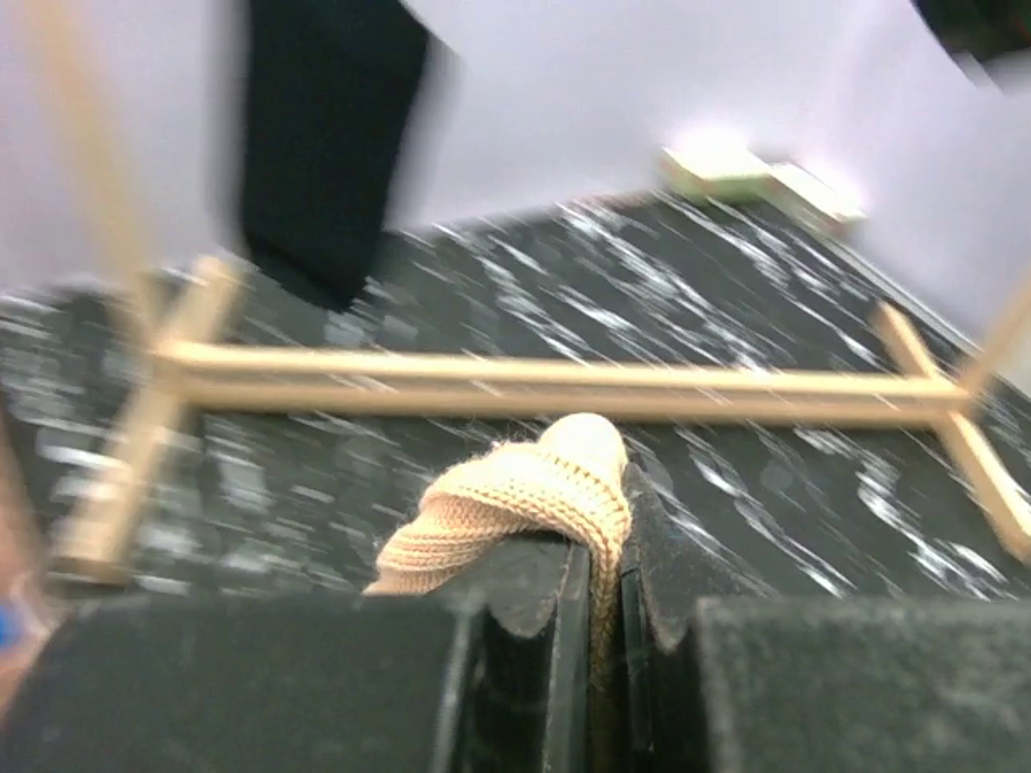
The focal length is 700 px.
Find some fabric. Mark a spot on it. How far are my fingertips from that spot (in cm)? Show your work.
Where the fingertips would meet: pixel (605, 476), depth ≈ 14.9 cm
Fabric: pixel (337, 52), depth ≈ 26.1 cm
Forward = object depth − fingertip depth = 26.1 − 14.9 = 11.2 cm
Right of the fingertips ≈ -10.3 cm
Down from the fingertips ≈ -14.7 cm
Straight-line distance = √(forward² + right² + down²) = √(11.2² + (-10.3)² + (-14.7)²) = 21.2 cm
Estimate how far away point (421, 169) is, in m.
0.637
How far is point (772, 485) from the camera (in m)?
0.510
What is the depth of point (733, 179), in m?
0.814
